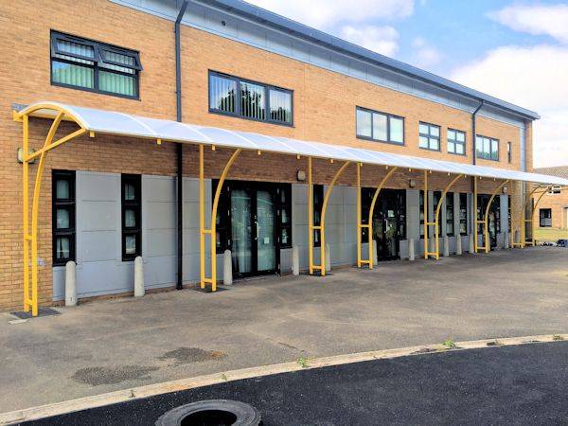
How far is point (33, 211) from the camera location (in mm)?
7793

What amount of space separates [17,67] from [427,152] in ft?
46.2

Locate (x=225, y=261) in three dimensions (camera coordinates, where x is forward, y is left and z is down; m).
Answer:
(10.97, 1.33, 1.11)

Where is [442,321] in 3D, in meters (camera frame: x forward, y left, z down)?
(7.32, -2.42, 1.65)

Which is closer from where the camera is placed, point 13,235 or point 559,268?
point 13,235

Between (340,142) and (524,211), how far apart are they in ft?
48.5

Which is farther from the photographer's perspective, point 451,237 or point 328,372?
point 451,237

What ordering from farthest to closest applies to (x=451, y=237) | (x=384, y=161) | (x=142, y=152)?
1. (x=451, y=237)
2. (x=384, y=161)
3. (x=142, y=152)

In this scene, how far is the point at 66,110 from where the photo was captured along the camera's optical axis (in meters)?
6.94

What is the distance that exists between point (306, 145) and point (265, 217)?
228 centimetres

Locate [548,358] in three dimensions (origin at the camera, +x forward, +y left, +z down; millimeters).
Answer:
(5414, -2983, 1638)

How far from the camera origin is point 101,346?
19.9ft

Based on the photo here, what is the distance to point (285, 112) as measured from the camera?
13.1 meters

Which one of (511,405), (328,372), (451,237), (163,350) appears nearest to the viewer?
(511,405)

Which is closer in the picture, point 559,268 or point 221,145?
point 221,145

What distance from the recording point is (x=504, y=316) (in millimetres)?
7613

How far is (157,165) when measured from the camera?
33.4ft

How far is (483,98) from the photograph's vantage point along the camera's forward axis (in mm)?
20844

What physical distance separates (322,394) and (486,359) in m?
2.17

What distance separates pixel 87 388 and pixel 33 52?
6.49 meters

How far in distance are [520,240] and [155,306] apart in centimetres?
2003

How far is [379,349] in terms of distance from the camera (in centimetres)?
583

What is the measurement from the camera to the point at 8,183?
8180 mm
